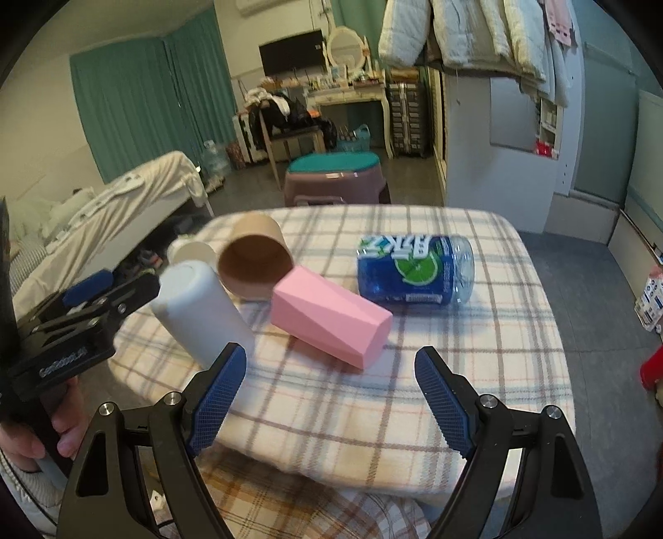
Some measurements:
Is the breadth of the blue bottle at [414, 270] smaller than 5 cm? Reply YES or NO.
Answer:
NO
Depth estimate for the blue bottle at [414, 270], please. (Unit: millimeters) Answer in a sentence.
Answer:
The range from the camera to the blue bottle at [414, 270] is 218 mm.
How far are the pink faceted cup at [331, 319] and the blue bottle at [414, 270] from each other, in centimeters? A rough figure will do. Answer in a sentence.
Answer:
The estimated distance from the blue bottle at [414, 270] to the pink faceted cup at [331, 319] is 9 cm.
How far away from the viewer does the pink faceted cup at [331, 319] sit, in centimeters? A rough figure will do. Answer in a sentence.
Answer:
In camera coordinates, the pink faceted cup at [331, 319] has a depth of 20 cm.
